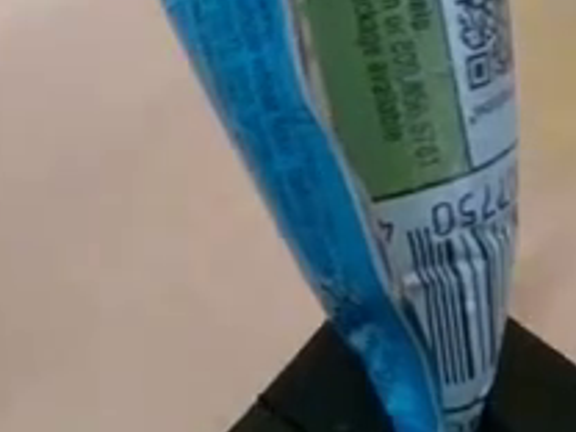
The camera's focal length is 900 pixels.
[request] the depth at the multicoloured granola bar at (366, 23), in mm?
[reply] 68 mm.
[request] The multicoloured granola bar at (366, 23) and pixel (178, 209): distance, in mm?
[reply] 204 mm.
[request] Pixel (217, 317) closer than 100 mm to the lens? Reply YES or NO.
[reply] NO.
[request] how far away is pixel (103, 145) from the camera in this shot
I need it in mm.
[reply] 267 mm.
[request] Camera distance of pixel (558, 175), in mm?
[reply] 284 mm.
[request] What is the depth value of pixel (62, 67), in mm?
[reply] 268 mm.
